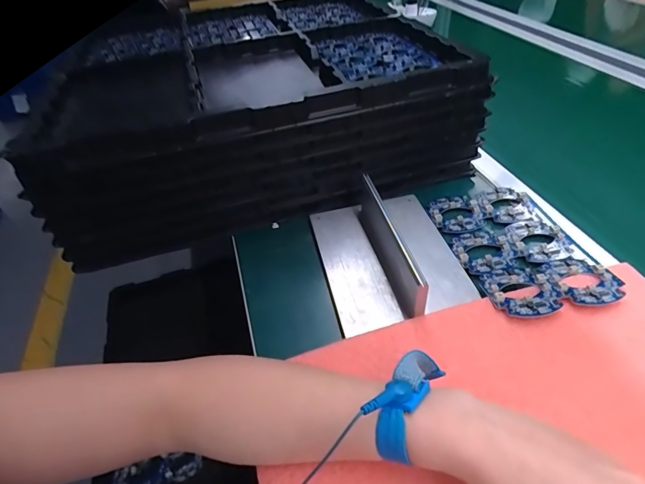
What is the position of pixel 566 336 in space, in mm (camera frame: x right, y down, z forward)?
(210, 81, 328)

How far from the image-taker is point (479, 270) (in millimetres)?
401

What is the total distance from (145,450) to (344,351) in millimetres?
161

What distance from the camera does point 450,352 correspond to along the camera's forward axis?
330 millimetres

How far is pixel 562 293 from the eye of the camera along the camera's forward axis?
1.176 feet

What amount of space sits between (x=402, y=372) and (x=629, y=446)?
175mm

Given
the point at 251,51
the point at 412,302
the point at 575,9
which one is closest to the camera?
the point at 412,302

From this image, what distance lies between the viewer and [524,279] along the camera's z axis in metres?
0.376

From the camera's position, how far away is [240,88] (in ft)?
1.824

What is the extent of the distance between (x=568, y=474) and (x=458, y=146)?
15.42 inches

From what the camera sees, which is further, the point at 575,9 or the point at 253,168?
the point at 575,9

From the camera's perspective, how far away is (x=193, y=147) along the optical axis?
404 mm

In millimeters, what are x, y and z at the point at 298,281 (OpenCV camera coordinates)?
(-26, 44, 435)

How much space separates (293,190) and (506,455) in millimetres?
349

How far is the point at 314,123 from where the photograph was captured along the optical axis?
0.425m

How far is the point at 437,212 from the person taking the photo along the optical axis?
0.477 m

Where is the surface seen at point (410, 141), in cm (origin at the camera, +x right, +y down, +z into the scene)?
(11.0, -12.5, 47.7)

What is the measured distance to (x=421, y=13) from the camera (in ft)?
2.866

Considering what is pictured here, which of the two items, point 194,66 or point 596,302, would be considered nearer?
point 596,302

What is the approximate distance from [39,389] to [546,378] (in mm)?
359

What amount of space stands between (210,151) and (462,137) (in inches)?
12.27

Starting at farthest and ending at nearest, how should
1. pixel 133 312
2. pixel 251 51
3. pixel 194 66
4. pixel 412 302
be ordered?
pixel 133 312, pixel 251 51, pixel 194 66, pixel 412 302

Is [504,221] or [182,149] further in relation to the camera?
[504,221]
